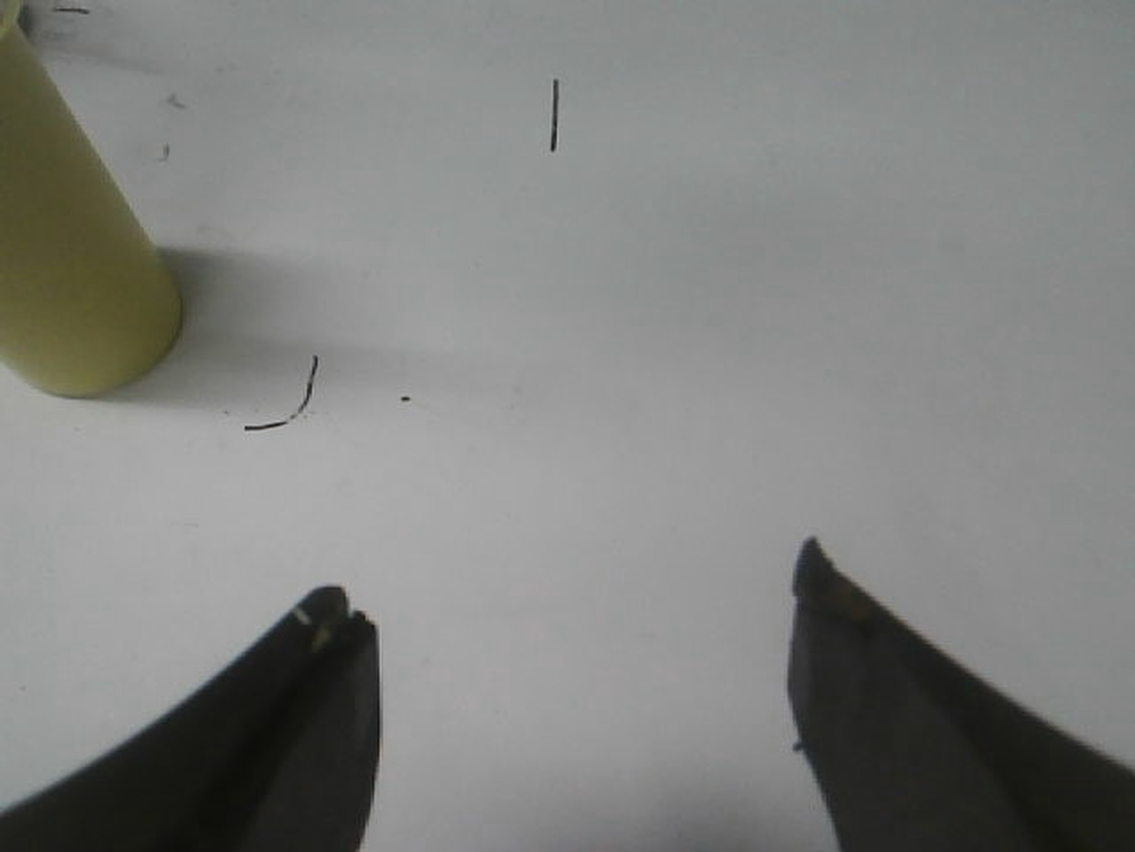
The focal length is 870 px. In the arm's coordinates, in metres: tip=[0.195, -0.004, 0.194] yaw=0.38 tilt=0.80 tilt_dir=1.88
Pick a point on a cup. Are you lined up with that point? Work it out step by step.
Cup: pixel (89, 293)
Going straight down, the gripper lands at: (545, 745)
Error right in the image: about -0.138 m
Error up in the image: about 0.125 m
Image right, in the arm's axes = (cos(yaw), sin(yaw)) = (cos(0.38), sin(0.38)) = (0.929, 0.371)
Image up, in the arm's axes = (-sin(yaw), cos(yaw)) = (-0.371, 0.929)
Move = error right * image right + error up * image up = -0.138 * (0.929, 0.371) + 0.125 * (-0.371, 0.929) = (-0.175, 0.065) m
Goal = tip + move = (0.195, -0.004) + (-0.175, 0.065) = (0.020, 0.061) m
Length of the move = sqrt((-0.175)^2 + 0.065^2) = 0.187 m
Lined up (within 0.02 m)? 0.187 >= 0.02, so no
